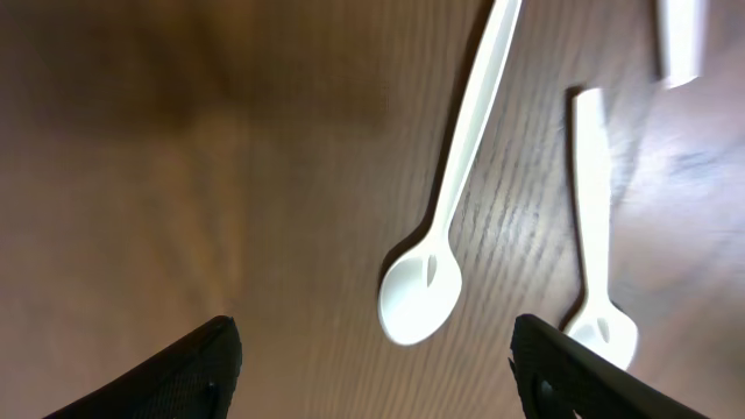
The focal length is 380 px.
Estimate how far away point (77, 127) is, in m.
0.156
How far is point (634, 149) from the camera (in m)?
0.156
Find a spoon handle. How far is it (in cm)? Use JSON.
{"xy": [487, 69], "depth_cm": 14.3}
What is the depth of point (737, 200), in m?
0.165
